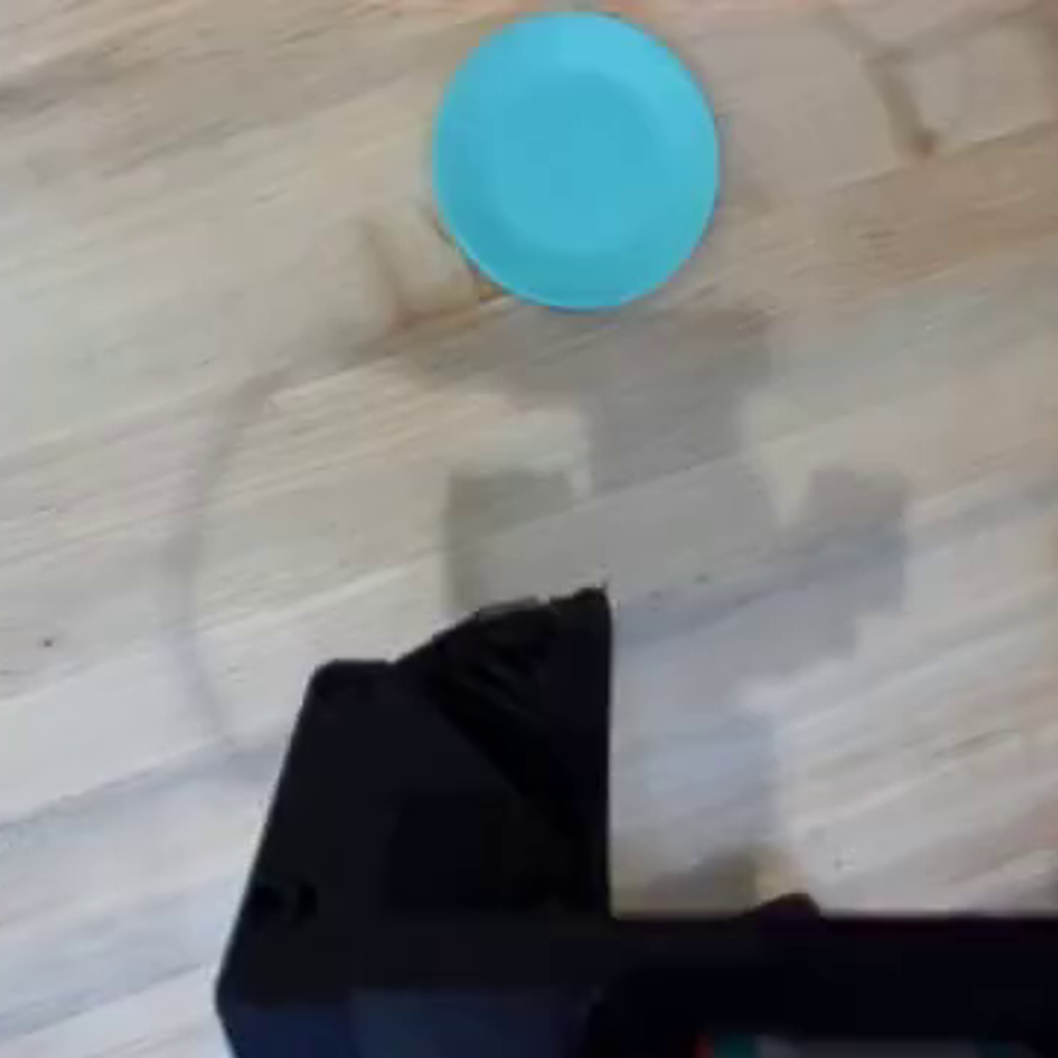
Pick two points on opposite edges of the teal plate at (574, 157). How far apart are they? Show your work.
Physical size: about 11.7 cm
Edge pixels: (430, 161), (721, 161)
Apparent size = 721 - 430 = 291 px
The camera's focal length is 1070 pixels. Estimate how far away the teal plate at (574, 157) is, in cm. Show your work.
Distance = focal length * physical size / apparent size = 1070 * 11.7 / 291 = 43.0 cm
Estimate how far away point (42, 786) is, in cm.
44.5
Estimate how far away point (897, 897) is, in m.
0.486
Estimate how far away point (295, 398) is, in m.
0.438
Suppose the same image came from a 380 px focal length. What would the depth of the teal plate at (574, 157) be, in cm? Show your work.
Distance = focal length * physical size / apparent size = 380 * 11.7 / 291 = 15.3 cm
